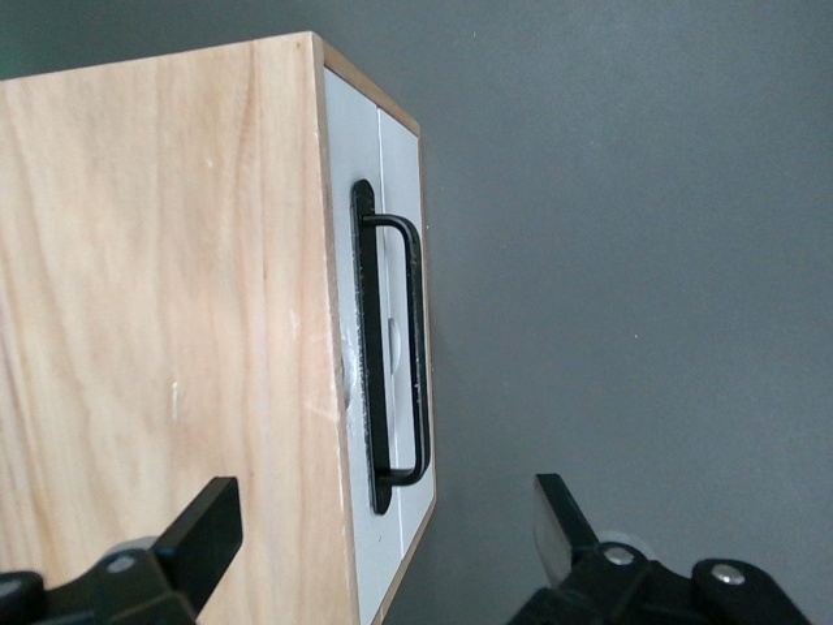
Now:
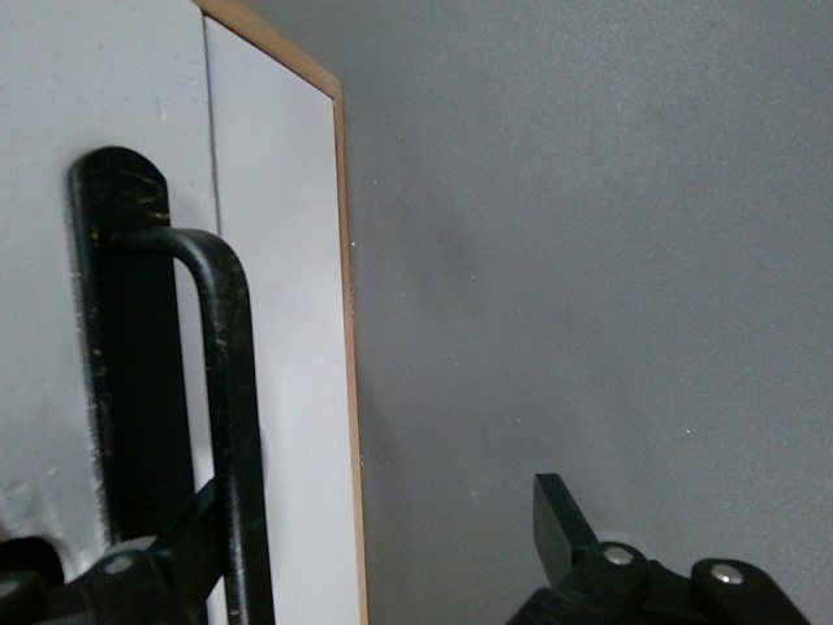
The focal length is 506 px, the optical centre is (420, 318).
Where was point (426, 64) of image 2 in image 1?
[474, 116]
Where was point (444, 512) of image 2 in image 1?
[486, 397]
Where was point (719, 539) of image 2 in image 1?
[655, 402]
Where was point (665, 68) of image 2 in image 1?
[618, 121]
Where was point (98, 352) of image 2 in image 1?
[360, 268]
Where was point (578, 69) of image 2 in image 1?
[567, 120]
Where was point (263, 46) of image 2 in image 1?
[394, 116]
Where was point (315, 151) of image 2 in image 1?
[412, 171]
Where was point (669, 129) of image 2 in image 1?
[621, 156]
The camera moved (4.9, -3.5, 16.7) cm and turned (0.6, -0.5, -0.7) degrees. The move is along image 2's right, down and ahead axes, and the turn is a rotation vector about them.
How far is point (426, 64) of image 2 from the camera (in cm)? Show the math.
In image 1: (474, 116)
Lens distortion: small
With the camera's turn undone = (474, 116) rotated by (-0.6, 0.5, 0.7) degrees = (481, 123)
Shift in y = 123 − 64 = 59 px
Pixels from centre = 123 − 318 = -195 px
Depth = (focal length × move down − pixels from centre × move ahead) ÷ shift = (506 × (-3.5) − (-195) × 16.7) ÷ 59 = (-1771 − (-3256.5)) ÷ 59 = 1485.5 ÷ 59 = 25.2 cm
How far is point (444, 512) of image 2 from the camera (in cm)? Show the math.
In image 1: (486, 397)
Lens distortion: small
With the camera's turn undone = (486, 397) rotated by (-0.6, 0.5, 0.7) degrees = (490, 403)
Shift in y = 403 − 512 = -109 px
Pixels from centre = 403 − 318 = 85 px
Depth = (focal length × move down − pixels from centre × move ahead) ÷ shift = (506 × (-3.5) − 85 × 16.7) ÷ (-109) = (-1771 − 1419.5) ÷ (-109) = -3190.5 ÷ (-109) = 29.3 cm
